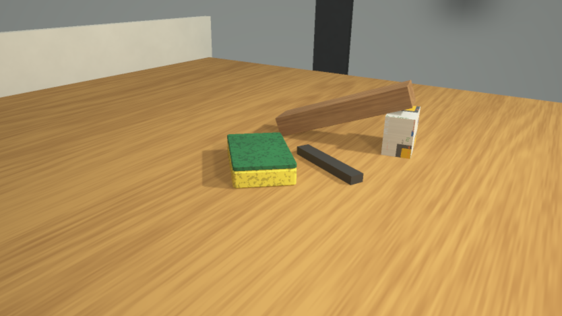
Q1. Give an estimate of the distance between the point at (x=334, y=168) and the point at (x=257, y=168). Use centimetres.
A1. 10

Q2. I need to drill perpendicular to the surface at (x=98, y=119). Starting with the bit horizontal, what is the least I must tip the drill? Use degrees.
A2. 90

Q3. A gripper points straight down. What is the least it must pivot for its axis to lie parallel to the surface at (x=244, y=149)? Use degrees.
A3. 90

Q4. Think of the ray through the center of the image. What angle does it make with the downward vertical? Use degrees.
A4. 68

